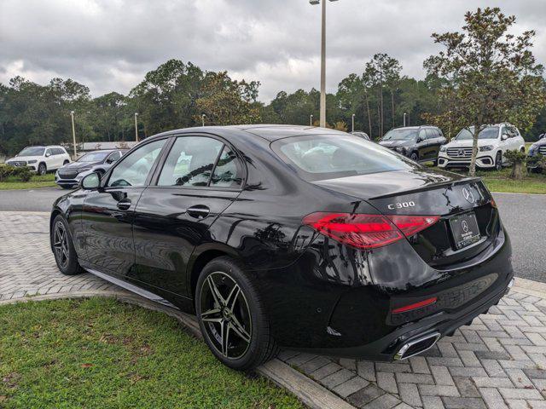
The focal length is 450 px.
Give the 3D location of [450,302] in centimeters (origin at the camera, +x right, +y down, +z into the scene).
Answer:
(98, 54, 247)

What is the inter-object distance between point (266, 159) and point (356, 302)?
110 centimetres

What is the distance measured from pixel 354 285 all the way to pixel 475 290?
862mm

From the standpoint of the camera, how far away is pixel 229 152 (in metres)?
3.17

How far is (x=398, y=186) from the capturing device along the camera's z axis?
257 centimetres

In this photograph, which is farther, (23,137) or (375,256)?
(23,137)

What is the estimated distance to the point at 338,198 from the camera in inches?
96.0

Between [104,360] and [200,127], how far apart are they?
6.22 ft

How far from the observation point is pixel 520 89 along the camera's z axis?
1366 cm

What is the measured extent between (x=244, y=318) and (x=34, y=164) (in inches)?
989

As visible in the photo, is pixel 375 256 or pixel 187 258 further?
pixel 187 258

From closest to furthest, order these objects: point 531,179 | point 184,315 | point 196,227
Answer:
point 196,227 → point 184,315 → point 531,179

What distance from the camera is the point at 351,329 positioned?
235 cm

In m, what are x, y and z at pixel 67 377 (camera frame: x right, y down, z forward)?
(-1.33, 1.12, 2.91)

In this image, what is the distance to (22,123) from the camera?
74188 millimetres

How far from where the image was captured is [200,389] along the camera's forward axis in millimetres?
2730

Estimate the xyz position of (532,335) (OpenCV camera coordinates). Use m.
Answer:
(1.93, 0.97, 3.34)

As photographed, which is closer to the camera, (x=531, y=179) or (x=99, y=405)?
(x=99, y=405)

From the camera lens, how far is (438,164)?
17.1 meters

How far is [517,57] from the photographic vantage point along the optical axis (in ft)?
44.8

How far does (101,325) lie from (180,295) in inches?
34.4

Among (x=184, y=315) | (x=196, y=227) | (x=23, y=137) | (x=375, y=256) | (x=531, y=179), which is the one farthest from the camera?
(x=23, y=137)

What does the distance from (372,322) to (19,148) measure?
3309 inches
